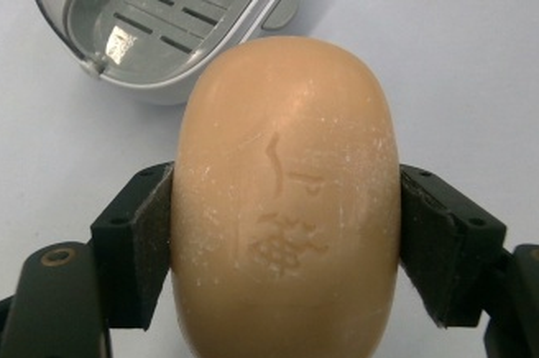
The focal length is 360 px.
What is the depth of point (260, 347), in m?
0.080
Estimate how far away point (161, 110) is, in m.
0.190
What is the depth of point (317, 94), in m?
0.083
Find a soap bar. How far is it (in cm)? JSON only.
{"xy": [285, 225], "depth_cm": 7.7}
